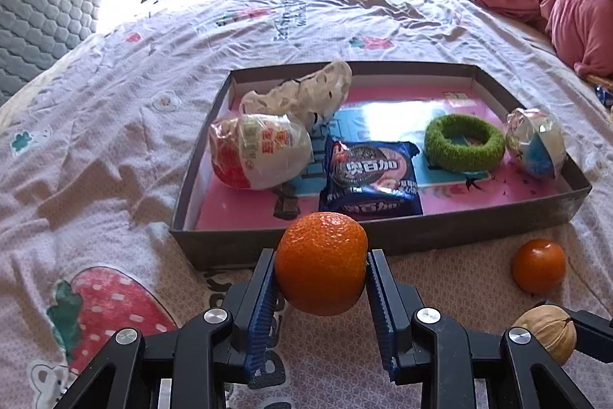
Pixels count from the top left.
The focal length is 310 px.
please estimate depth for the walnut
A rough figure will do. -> 0.09 m
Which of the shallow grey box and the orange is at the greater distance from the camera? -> the shallow grey box
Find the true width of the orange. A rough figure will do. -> 0.03 m
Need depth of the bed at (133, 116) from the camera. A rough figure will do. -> 0.27 m
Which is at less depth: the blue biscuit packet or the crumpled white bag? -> the blue biscuit packet
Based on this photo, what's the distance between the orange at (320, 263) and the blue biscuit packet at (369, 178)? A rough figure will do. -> 0.10 m
